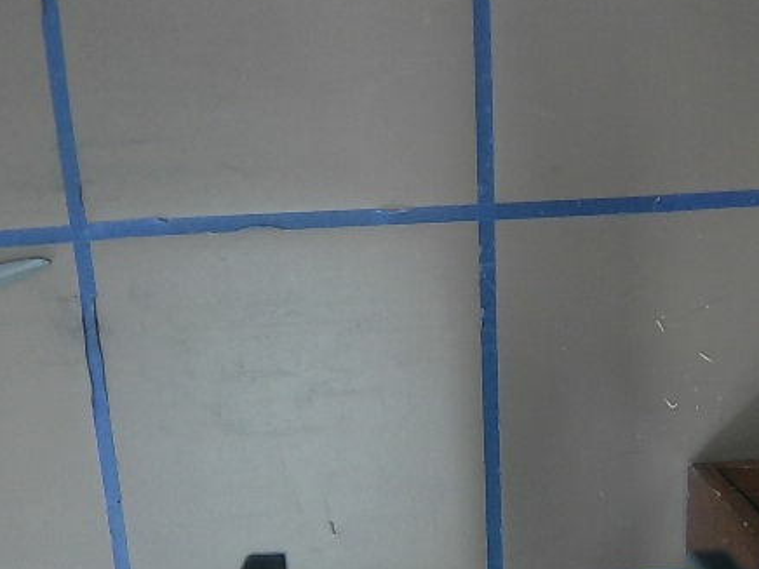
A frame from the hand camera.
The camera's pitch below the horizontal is 83 degrees.
